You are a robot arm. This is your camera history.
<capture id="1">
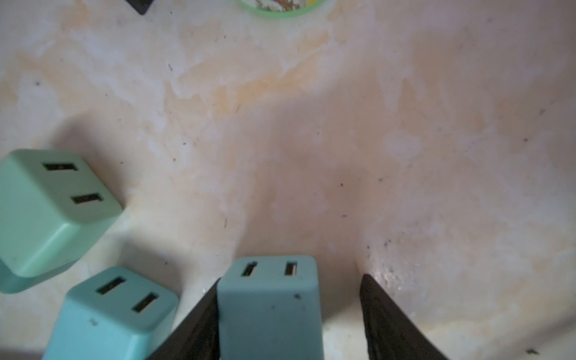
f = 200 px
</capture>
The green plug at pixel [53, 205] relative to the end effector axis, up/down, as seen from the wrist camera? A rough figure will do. up 4 cm
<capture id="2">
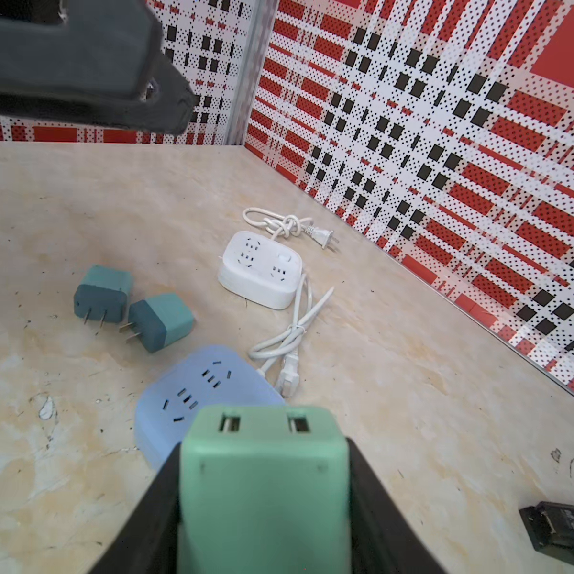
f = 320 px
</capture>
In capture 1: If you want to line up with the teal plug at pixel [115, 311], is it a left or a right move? left
